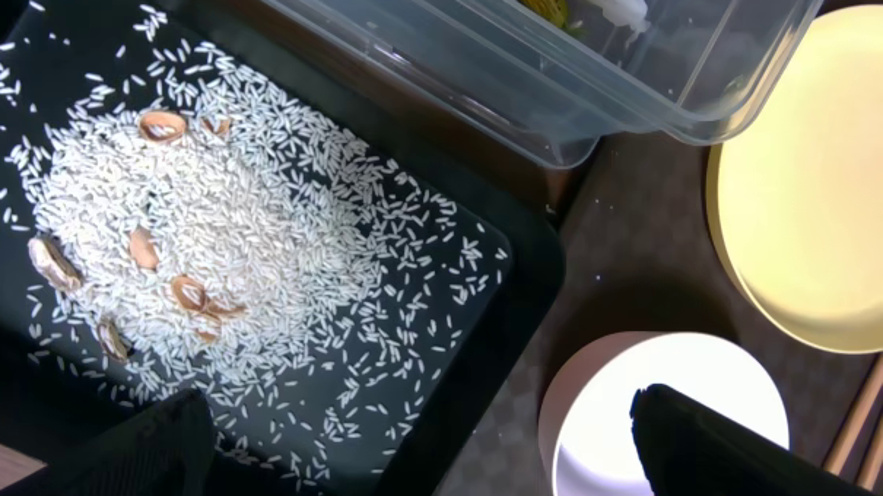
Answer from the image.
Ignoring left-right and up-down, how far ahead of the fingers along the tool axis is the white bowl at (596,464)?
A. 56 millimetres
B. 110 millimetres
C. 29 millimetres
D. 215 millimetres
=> B
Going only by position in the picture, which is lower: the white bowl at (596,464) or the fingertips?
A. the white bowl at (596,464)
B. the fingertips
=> A
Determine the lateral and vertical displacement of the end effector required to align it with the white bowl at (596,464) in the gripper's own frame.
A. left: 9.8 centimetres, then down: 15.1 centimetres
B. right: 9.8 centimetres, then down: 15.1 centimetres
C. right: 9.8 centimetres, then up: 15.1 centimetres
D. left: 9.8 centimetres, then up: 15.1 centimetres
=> B
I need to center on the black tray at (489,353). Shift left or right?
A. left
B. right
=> B
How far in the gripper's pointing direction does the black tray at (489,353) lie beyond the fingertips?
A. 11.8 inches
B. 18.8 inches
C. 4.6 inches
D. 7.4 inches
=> C
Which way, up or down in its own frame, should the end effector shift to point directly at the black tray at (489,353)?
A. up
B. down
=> B
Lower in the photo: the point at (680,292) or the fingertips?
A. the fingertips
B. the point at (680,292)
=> A
